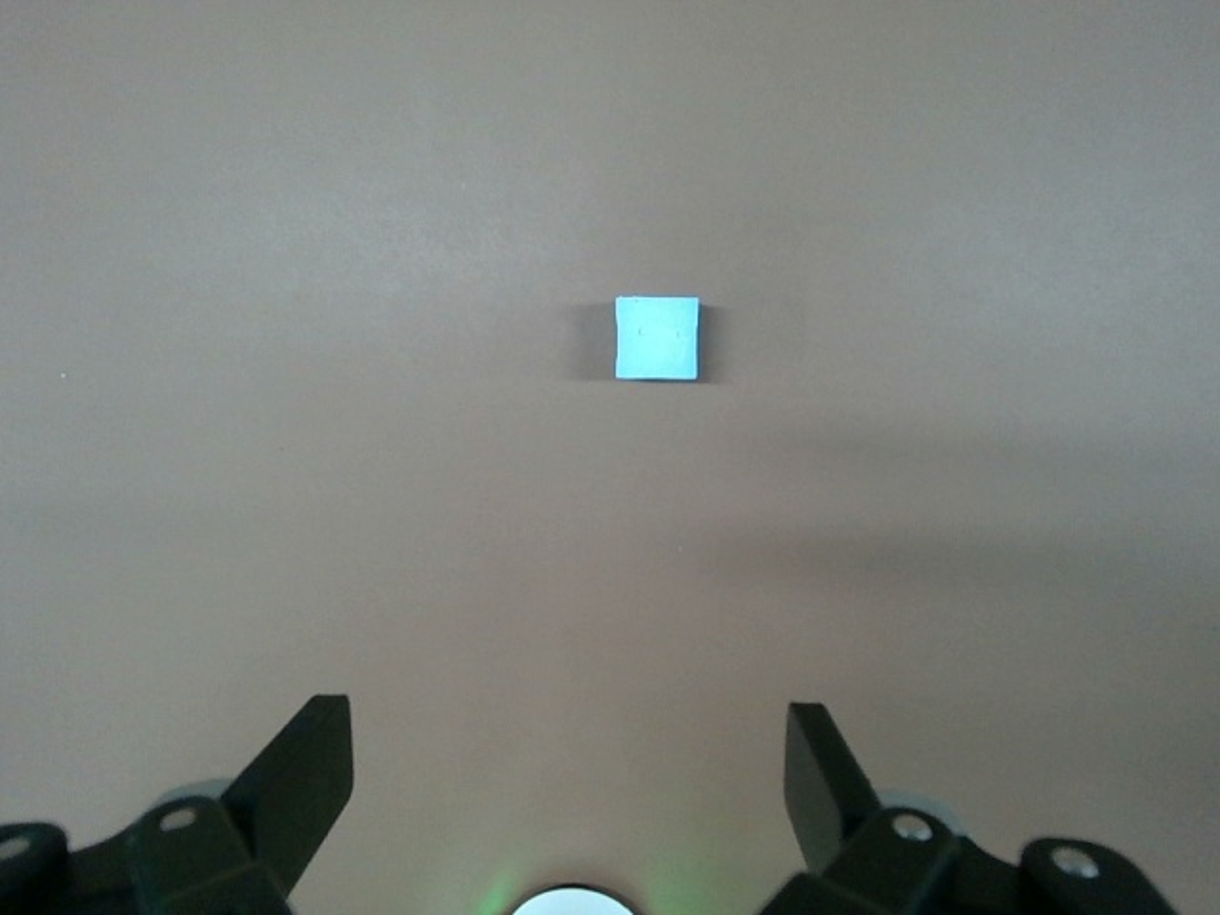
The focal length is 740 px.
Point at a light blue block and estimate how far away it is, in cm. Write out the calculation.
Pixel: (658, 328)
Opposite edges: (655, 377), (657, 297)
Size in the image = sqrt((657 - 655)**2 + (377 - 297)**2) = 80 px
Actual size ~ 5.9 cm
Depth = focal length * actual size / size in the image = 740 * 5.9 / 80 = 54.6 cm
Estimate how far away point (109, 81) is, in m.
0.588
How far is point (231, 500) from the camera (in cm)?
64.6
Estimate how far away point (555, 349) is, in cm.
61.2
